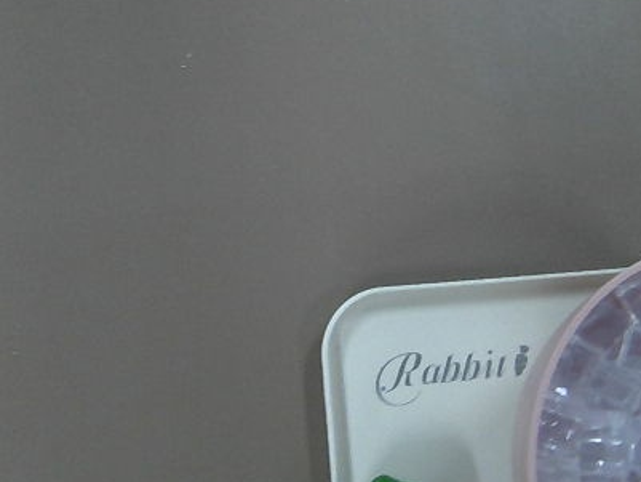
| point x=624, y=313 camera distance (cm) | 34.5 |
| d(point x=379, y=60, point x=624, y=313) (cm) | 19.3 |
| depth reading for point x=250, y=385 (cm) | 38.8 |
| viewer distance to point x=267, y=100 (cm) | 41.7 |
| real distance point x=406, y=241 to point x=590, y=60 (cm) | 15.9 |
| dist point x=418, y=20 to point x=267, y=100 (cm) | 10.2 |
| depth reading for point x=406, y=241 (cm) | 41.2 |
